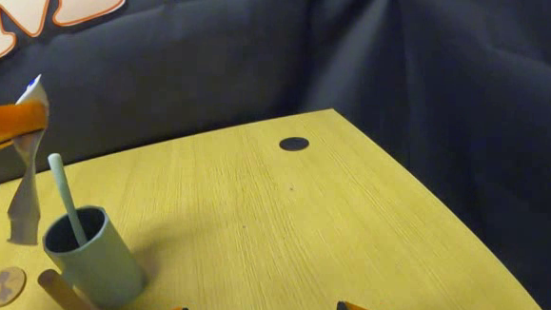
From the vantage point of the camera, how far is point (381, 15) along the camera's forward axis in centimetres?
65.6

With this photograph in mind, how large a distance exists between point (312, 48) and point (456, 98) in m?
0.355

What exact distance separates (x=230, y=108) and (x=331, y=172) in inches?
12.51

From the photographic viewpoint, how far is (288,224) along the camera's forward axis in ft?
1.179

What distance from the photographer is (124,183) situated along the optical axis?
1.641 feet

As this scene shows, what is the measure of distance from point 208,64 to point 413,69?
1.621 ft

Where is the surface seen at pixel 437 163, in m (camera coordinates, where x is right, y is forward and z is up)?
(0.422, 0.720, -0.015)

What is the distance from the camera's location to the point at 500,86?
0.488 meters

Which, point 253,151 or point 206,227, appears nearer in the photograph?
point 206,227

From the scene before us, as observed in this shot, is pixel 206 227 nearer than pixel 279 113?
Yes

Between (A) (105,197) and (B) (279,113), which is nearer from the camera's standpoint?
(A) (105,197)

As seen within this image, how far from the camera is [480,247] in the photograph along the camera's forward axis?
0.274m

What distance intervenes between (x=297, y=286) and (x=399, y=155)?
70.3 cm

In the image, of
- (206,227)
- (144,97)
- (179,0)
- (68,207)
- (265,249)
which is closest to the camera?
(68,207)

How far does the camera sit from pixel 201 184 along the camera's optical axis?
1.540 ft

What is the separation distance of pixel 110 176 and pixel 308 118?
1.434 feet

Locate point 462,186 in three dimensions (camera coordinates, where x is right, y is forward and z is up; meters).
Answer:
(0.465, 0.658, -0.078)

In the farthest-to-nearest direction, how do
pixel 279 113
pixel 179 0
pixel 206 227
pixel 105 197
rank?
pixel 279 113 > pixel 179 0 > pixel 105 197 > pixel 206 227

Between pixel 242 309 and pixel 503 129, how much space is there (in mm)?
620

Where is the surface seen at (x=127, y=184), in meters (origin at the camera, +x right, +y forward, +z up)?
(-0.258, 0.491, -0.056)

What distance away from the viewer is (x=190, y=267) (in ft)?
1.005

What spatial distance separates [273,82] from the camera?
671 mm

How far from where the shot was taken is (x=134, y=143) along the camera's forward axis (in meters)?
0.635
